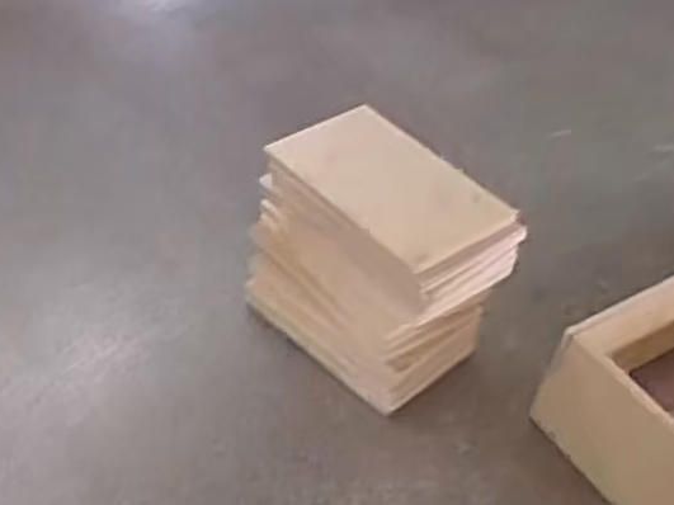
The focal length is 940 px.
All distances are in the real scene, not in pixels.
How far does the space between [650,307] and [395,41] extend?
0.669m

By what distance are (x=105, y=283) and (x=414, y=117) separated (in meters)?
0.497

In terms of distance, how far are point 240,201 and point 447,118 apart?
35.7cm

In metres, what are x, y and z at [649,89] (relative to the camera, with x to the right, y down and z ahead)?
(0.421, -0.220, 1.284)

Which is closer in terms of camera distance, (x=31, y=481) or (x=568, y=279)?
(x=31, y=481)

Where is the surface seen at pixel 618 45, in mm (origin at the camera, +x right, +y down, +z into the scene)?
(397, -292, 1339)

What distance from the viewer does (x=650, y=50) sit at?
1353 millimetres

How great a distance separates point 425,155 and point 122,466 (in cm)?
35.8

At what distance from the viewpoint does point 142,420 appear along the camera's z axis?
30.59 inches

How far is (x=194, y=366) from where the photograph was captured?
0.828m

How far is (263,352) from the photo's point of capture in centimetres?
84.5

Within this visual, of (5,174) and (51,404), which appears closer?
(51,404)

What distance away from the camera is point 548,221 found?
1051 millimetres

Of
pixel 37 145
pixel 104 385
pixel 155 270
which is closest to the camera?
pixel 104 385

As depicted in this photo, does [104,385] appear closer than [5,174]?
Yes

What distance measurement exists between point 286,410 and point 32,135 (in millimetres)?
474

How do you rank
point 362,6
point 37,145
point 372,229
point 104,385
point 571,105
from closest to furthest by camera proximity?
point 372,229 < point 104,385 < point 37,145 < point 571,105 < point 362,6

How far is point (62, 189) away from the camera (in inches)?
38.13

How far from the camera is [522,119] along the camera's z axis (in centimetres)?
118.3

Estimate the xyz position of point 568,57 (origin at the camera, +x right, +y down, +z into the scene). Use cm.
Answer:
(31.9, -27.0, 131.2)

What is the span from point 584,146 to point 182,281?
55.8 centimetres

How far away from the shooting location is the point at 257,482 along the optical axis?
747 mm

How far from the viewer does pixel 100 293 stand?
34.89 inches
